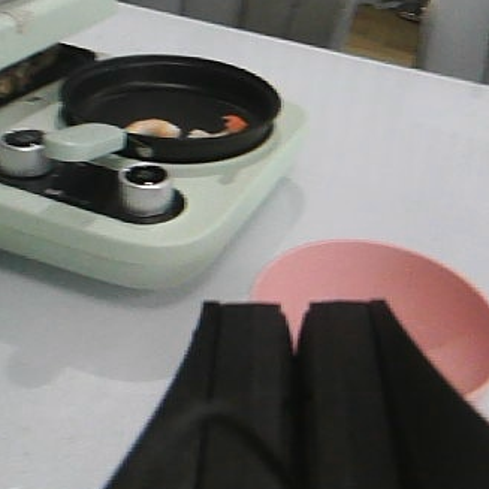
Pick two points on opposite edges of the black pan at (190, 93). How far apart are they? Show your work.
Real size ≈ 15.5 cm
Edge pixels: (63, 109), (278, 109)
Apparent size = 278 - 63 = 215 px
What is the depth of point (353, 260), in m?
0.44
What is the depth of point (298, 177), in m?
0.63
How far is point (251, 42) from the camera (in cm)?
94.0
